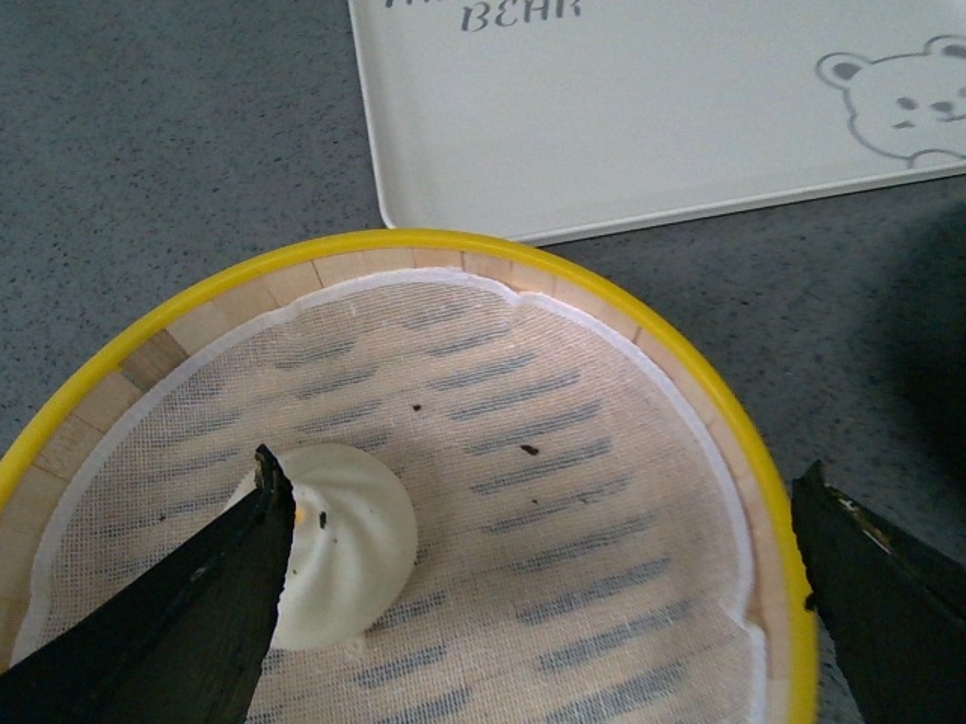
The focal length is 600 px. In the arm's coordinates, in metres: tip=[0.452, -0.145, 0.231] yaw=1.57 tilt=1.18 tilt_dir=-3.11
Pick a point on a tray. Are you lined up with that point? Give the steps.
Tray: at (634, 121)
Going straight down, the gripper lands at: (525, 633)
Error right in the picture ≈ 0.067 m
Error up in the picture ≈ 0.260 m
Picture right, in the arm's axes = (cos(yaw), sin(yaw)) = (cos(1.57), sin(1.57)) = (0.001, 1.000)
Picture up, in the arm's axes = (-sin(yaw), cos(yaw)) = (-1.000, 0.001)
Move = error right * picture right + error up * picture up = 0.067 * (0.001, 1.000) + 0.260 * (-1.000, 0.001) = (-0.260, 0.067) m
New position = tip + move = (0.452, -0.145) + (-0.260, 0.067) = (0.192, -0.078) m
Length of the move = sqrt((-0.260)^2 + 0.067^2) = 0.268 m
Lined up (within 0.02 m)? 0.268 >= 0.02, so no
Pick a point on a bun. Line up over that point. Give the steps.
Bun: at (344, 551)
Going straight down, the gripper lands at: (525, 633)
Error right in the picture ≈ -0.047 m
Error up in the picture ≈ 0.012 m
Picture right, in the arm's axes = (cos(yaw), sin(yaw)) = (cos(1.57), sin(1.57)) = (0.001, 1.000)
Picture up, in the arm's axes = (-sin(yaw), cos(yaw)) = (-1.000, 0.001)
Move = error right * picture right + error up * picture up = -0.047 * (0.001, 1.000) + 0.012 * (-1.000, 0.001) = (-0.012, -0.047) m
New position = tip + move = (0.452, -0.145) + (-0.012, -0.047) = (0.440, -0.192) m
Length of the move = sqrt((-0.012)^2 + (-0.047)^2) = 0.049 m
Lined up before the move (within 0.02 m)? 0.049 >= 0.02, so no
